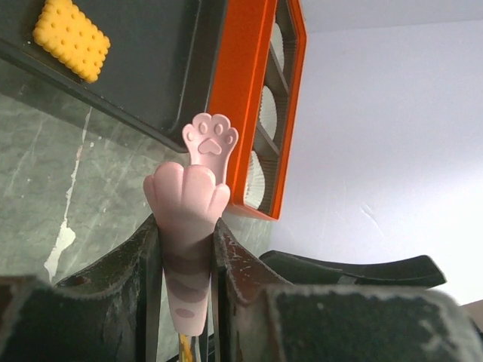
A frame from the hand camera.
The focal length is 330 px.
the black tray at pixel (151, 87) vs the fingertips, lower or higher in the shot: higher
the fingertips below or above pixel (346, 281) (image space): above
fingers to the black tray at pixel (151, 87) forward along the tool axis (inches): 6
